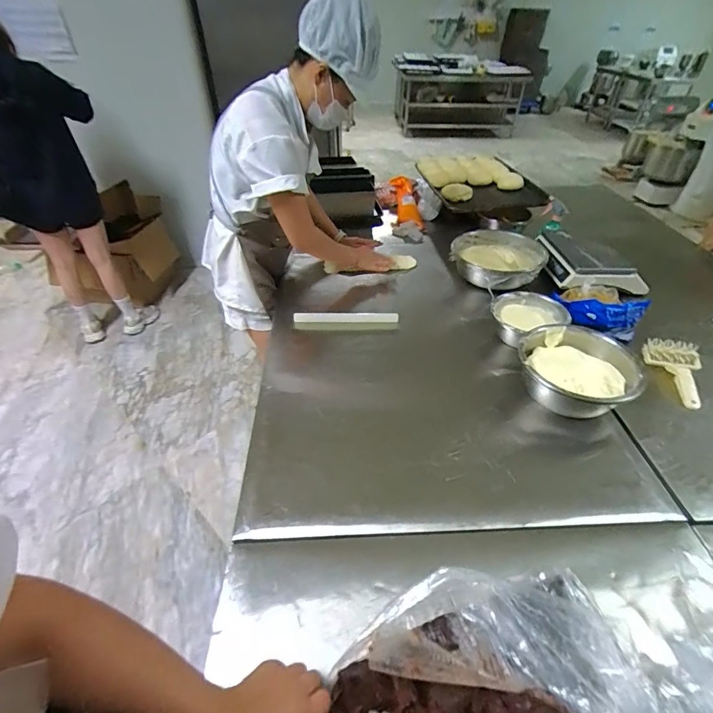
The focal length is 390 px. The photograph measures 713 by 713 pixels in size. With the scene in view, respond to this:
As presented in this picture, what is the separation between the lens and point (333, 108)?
3.319 ft

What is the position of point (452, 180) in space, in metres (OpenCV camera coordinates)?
(0.425, -0.778, 1.716)

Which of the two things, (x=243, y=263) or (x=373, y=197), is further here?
(x=373, y=197)

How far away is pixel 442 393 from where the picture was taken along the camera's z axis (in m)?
0.906

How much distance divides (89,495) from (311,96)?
1656mm

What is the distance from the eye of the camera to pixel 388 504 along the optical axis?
732 millimetres

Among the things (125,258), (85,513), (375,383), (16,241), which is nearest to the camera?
(375,383)

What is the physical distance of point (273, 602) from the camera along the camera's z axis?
1.954 feet

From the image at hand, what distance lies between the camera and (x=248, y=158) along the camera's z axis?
3.235 ft

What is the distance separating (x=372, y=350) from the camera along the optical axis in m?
1.076

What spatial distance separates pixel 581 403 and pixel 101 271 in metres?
2.564

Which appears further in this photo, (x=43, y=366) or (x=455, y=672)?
(x=43, y=366)

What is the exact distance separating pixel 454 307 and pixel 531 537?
0.815 metres

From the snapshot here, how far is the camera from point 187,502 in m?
1.541

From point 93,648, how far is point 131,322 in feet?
7.523

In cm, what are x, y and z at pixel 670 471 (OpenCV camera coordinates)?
(61.9, 22.7, 76.7)

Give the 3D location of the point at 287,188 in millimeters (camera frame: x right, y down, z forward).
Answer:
(-181, -440, 1019)

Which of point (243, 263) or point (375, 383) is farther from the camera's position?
point (243, 263)

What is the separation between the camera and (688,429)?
842mm

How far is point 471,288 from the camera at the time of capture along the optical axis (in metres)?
1.352

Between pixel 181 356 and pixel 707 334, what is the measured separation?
7.758 ft

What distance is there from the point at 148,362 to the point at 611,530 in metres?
2.203

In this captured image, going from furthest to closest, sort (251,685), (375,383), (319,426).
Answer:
(375,383), (319,426), (251,685)
